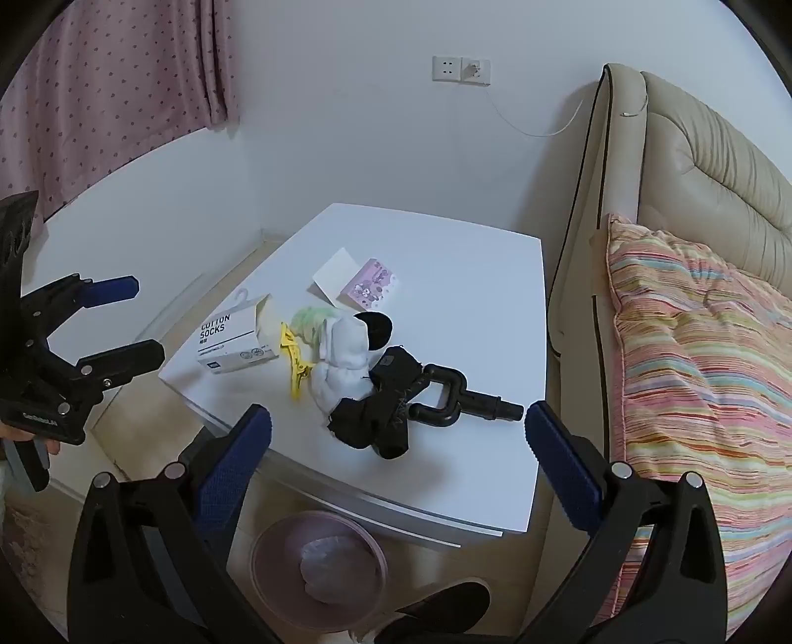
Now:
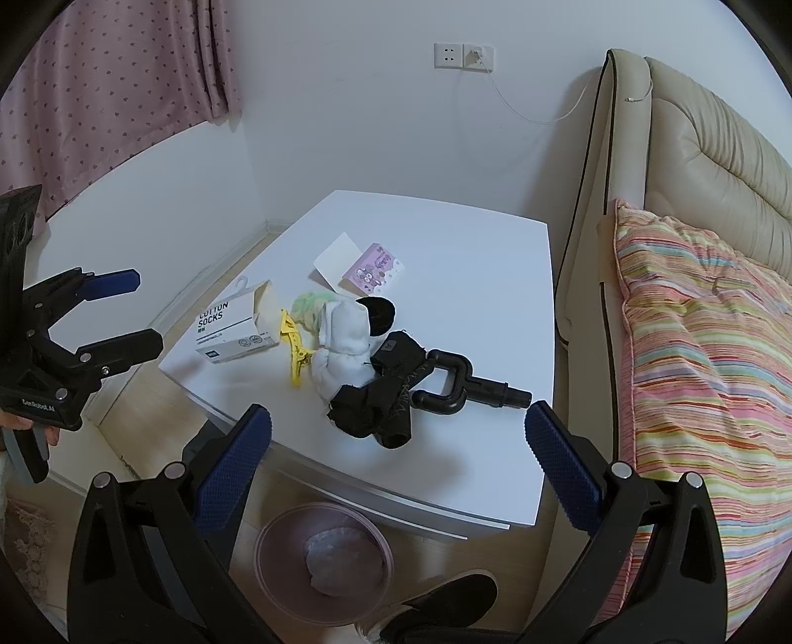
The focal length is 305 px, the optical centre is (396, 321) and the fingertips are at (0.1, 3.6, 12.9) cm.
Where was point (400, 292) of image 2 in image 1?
[397, 306]
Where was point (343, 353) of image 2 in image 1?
[342, 367]
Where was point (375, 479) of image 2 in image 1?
[371, 488]
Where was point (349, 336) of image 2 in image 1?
[348, 351]
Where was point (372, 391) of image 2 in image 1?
[370, 404]
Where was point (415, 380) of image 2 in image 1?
[411, 394]
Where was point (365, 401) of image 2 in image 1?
[363, 413]
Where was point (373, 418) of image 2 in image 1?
[371, 430]
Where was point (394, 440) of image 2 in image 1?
[392, 451]
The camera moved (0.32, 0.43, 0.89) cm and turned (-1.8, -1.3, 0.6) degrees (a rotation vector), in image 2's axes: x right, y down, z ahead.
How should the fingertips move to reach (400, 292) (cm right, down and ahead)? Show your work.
Match in image 1: (397, 306)
Lens distortion: small
Without the rotation = (397, 306) rotated by (1.8, 1.3, -0.6) degrees = (404, 296)
Disparity in x = 404 − 400 = 4 px, too small to triangulate
Depth by eye ≈ 29.3 cm
Right of the camera = (x − centre x) × depth / focal length = (400 − 396) × 29.3 / 305 = 0.4 cm
Down from the camera = (y − centre y) × depth / focal length = (292 − 321) × 29.3 / 305 = -2.8 cm
From the fingertips = (right, down, depth) − fingertips = (0.4, -2.8, 29.3) − (0.1, 3.6, 12.9) = (0.3, -6.4, 16.4) cm
Would closing now pinch that exact spot? no
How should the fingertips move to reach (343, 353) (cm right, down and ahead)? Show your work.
Match in image 1: (342, 367)
Lens distortion: small
Without the rotation = (342, 367) rotated by (1.8, 1.3, -0.6) degrees = (350, 358)
Disparity in x = 350 − 343 = 7 px, too small to triangulate
Depth by eye ≈ 20.4 cm
Right of the camera = (x − centre x) × depth / focal length = (343 − 396) × 20.4 / 305 = -3.5 cm
Down from the camera = (y − centre y) × depth / focal length = (353 − 321) × 20.4 / 305 = 2.1 cm
From the fingertips = (right, down, depth) − fingertips = (-3.5, 2.1, 20.4) − (0.1, 3.6, 12.9) = (-3.6, -1.5, 7.5) cm
Would closing now pinch that exact spot? no
